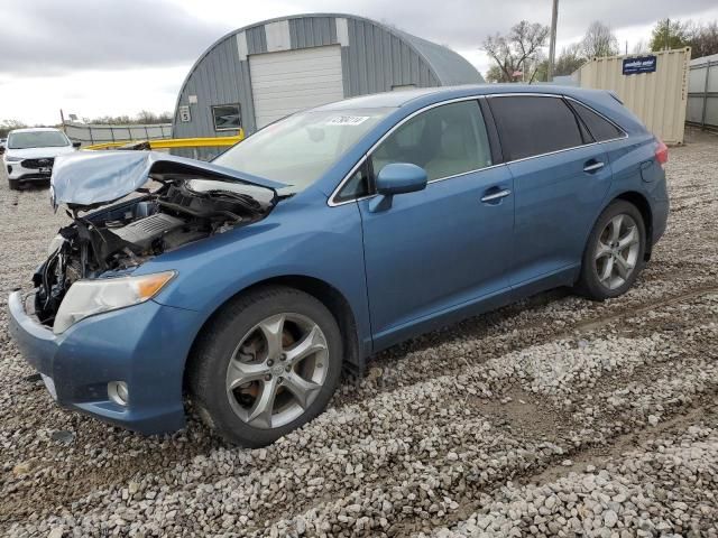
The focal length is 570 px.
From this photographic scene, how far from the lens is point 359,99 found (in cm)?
394

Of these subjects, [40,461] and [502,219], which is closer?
[40,461]

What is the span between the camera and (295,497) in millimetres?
2414

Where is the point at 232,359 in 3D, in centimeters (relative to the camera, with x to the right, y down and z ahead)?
(-57, 40, 256)

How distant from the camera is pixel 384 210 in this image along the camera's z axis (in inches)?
118

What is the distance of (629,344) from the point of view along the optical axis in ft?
11.7

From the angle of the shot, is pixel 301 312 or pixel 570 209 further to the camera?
pixel 570 209

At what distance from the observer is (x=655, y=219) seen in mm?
4492

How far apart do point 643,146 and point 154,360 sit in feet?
12.7

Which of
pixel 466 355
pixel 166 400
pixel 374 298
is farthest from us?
pixel 466 355

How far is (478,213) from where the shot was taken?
3.34m

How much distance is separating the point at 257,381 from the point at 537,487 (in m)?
1.32

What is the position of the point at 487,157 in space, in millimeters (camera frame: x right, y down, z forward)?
(787, -684, 3508)

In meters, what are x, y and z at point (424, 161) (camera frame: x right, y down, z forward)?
(0.38, -0.61, 3.29)

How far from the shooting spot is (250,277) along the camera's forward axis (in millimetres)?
2566

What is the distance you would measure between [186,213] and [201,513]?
145 centimetres

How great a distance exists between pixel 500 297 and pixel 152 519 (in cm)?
233

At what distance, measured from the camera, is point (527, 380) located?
324 cm

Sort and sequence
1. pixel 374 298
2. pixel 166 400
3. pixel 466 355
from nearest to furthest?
pixel 166 400 → pixel 374 298 → pixel 466 355

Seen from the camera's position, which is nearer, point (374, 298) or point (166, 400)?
point (166, 400)

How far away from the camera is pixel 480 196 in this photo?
335 centimetres

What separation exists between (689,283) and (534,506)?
10.5 feet

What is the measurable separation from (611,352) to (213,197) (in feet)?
8.19
